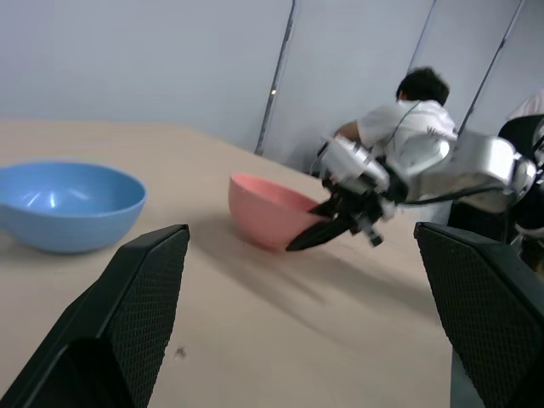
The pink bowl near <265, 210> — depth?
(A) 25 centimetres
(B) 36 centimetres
B
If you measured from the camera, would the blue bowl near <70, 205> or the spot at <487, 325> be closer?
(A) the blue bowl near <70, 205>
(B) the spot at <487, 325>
B
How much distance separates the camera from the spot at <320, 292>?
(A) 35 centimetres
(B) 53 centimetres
A
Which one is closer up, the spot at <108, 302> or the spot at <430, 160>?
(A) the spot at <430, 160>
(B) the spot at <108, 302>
B
